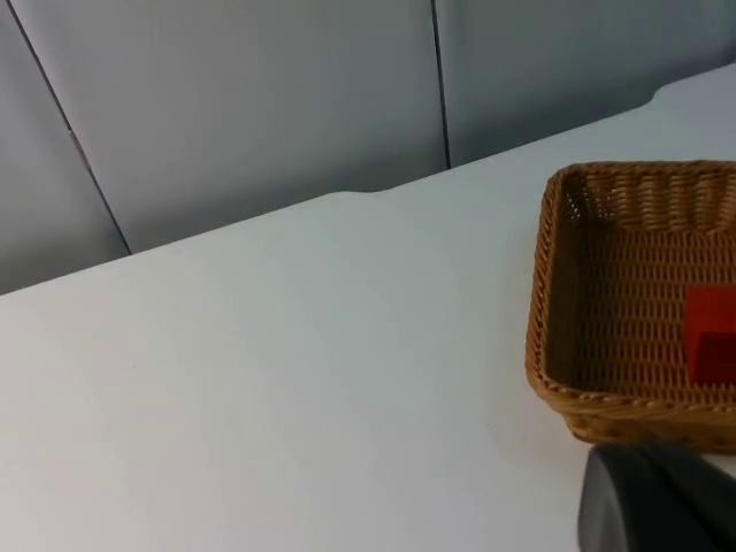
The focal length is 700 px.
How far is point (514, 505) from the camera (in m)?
0.472
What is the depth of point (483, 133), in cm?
86.8
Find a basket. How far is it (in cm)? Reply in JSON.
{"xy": [633, 232], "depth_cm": 66.2}
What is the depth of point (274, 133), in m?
0.793
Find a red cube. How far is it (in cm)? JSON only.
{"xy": [708, 324], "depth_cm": 50.6}
